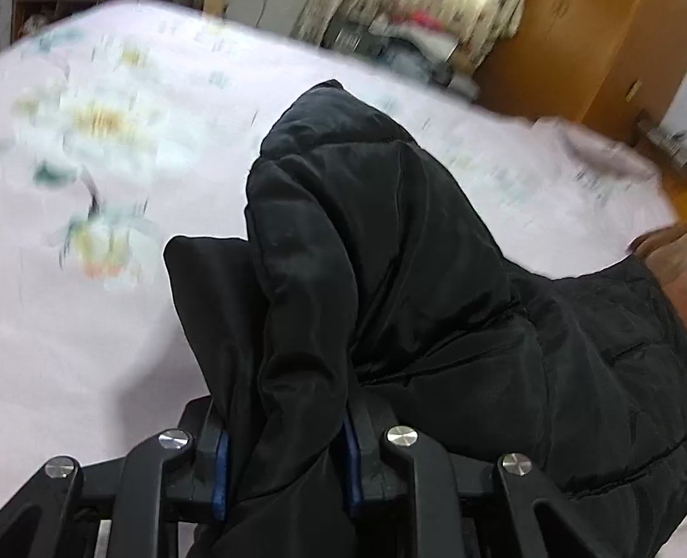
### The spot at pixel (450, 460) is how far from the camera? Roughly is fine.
0.08 metres

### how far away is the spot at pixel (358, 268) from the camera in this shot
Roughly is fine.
0.11 metres

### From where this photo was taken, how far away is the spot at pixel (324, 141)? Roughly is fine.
0.14 metres

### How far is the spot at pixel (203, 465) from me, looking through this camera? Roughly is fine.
0.07 metres

